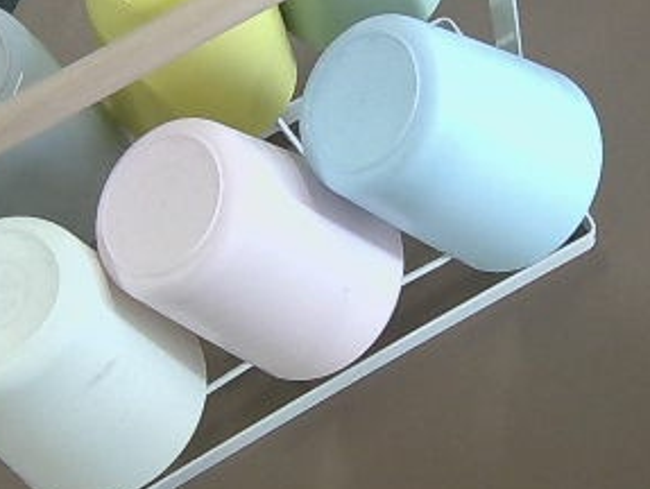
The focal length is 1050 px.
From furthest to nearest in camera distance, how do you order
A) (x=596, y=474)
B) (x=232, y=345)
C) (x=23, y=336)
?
(x=596, y=474) > (x=232, y=345) > (x=23, y=336)

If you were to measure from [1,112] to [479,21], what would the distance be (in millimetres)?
261

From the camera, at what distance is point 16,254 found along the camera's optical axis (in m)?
0.313

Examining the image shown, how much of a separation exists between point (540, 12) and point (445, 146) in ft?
0.702

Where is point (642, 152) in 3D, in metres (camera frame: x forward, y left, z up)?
(0.455, -0.139, 0.040)

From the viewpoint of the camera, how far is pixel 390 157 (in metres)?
0.307

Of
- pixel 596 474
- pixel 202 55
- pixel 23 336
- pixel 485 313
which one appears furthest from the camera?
pixel 485 313

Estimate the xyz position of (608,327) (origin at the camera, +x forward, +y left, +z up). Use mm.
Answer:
(428, -117, -34)

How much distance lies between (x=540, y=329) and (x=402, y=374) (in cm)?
6.1

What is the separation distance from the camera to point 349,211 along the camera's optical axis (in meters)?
0.337

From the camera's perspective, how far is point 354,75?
1.044ft

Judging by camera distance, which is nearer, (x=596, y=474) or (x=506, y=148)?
(x=506, y=148)

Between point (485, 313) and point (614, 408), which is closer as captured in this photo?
point (614, 408)

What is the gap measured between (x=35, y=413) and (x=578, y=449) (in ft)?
0.695

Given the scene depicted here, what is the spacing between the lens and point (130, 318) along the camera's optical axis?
1.057 feet

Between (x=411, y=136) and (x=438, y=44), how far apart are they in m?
0.030

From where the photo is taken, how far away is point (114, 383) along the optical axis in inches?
12.66

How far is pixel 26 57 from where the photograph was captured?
0.350m

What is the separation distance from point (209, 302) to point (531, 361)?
0.555ft

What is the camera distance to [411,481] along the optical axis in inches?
16.61

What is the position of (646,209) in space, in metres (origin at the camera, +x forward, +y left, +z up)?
(0.444, -0.138, 0.015)

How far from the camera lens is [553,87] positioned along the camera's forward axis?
1.117 feet

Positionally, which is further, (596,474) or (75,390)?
(596,474)
